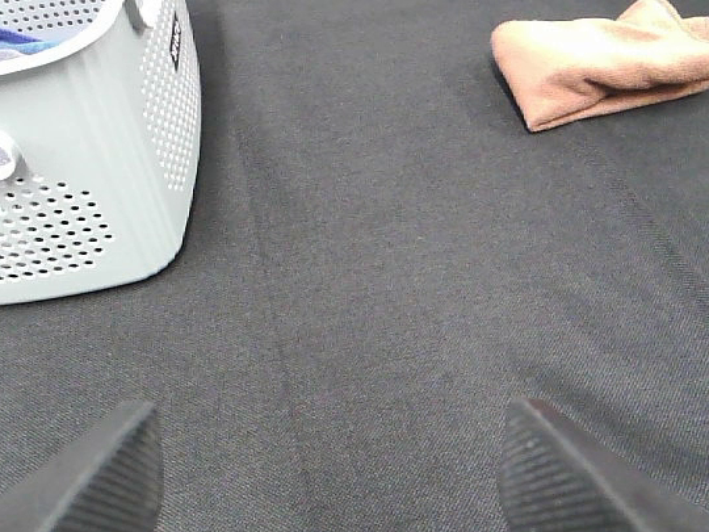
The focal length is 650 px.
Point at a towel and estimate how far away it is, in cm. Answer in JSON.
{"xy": [608, 58], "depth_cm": 52.6}
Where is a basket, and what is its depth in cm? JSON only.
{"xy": [58, 187], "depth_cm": 37.8}
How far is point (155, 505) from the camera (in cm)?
11.6
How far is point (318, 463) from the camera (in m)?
0.369
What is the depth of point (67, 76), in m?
0.332
